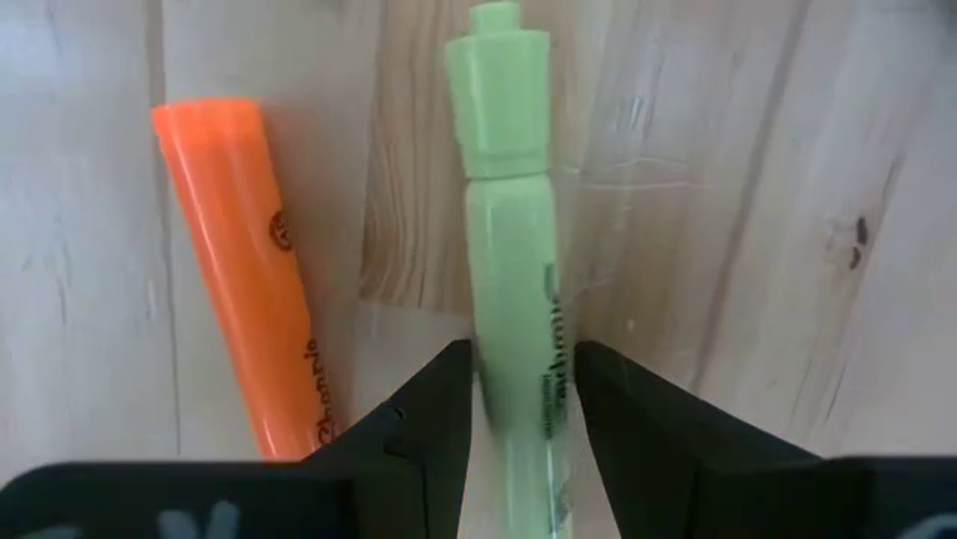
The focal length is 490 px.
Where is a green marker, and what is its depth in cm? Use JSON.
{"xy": [497, 60], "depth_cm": 7.6}
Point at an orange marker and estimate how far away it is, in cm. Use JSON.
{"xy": [211, 132], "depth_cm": 7.6}
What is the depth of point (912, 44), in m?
0.078
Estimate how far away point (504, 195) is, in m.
0.082
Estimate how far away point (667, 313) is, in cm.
9.4
